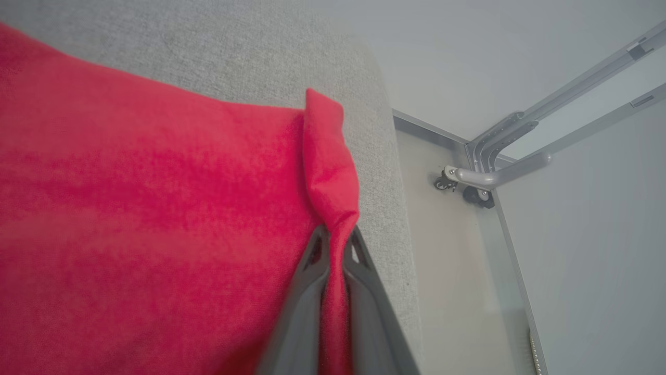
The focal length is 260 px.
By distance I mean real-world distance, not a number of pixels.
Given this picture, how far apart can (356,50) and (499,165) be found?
33.10 inches

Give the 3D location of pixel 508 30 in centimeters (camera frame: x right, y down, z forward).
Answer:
(33.1, -33.4, 47.2)

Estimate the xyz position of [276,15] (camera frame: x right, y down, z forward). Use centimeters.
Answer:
(-4.3, -14.5, 19.3)

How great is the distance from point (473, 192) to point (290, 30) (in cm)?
79.2

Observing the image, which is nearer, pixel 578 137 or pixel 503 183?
pixel 578 137

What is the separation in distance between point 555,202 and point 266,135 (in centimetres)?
72.0

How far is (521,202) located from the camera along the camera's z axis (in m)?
0.678

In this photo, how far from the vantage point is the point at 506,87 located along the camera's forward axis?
1.914 ft

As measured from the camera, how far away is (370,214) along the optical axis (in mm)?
172

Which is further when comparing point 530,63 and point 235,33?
point 530,63

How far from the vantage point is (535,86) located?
0.574 m

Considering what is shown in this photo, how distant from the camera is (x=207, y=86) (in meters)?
0.143

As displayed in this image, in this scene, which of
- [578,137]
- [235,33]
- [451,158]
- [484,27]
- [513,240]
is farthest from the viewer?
[451,158]

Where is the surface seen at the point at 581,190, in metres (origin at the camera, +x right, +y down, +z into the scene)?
(0.532, -0.035, 0.532)

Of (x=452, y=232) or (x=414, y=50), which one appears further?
(x=452, y=232)

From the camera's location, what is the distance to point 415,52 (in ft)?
1.727

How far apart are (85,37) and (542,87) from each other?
777mm

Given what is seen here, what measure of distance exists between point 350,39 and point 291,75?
0.306 feet

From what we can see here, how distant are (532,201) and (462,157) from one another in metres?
0.291

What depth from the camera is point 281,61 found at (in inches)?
7.01

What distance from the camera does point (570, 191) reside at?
0.554 meters

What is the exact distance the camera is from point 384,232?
177mm

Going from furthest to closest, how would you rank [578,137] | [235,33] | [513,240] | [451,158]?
[451,158], [513,240], [578,137], [235,33]
